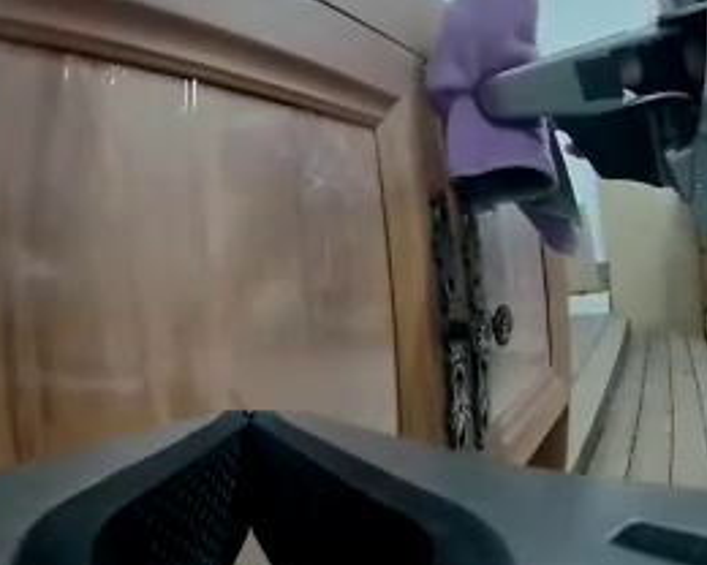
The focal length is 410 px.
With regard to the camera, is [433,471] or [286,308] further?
[286,308]

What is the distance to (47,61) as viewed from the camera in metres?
0.077

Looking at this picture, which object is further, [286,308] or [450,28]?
[450,28]

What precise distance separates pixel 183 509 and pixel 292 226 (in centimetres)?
9.8

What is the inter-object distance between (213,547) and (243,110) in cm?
13.1

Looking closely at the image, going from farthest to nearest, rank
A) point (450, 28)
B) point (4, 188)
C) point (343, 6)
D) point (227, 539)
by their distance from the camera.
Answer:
point (450, 28) → point (343, 6) → point (227, 539) → point (4, 188)

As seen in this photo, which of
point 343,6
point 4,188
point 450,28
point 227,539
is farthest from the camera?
point 450,28

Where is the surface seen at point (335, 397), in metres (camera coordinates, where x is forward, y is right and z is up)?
(0.161, -0.006, -0.045)

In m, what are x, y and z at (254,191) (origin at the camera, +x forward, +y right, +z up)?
(0.132, -0.033, 0.030)

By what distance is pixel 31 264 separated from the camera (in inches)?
3.05

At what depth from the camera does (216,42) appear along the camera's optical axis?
0.116m

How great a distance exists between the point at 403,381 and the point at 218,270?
107mm

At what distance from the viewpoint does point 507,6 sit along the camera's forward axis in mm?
191

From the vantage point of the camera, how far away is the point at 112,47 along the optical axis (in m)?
0.090

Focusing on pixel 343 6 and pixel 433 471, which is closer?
pixel 433 471

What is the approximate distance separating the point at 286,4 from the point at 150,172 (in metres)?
0.096

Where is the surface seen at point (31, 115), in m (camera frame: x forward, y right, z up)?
(0.075, -0.079, 0.040)

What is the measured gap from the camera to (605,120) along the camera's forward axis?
19.0 cm

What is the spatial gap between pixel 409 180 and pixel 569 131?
0.308ft

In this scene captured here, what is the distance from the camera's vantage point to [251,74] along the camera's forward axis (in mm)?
129

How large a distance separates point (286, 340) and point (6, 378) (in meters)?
0.088

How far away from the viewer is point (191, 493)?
8.0 centimetres

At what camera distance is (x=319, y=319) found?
15.5 centimetres
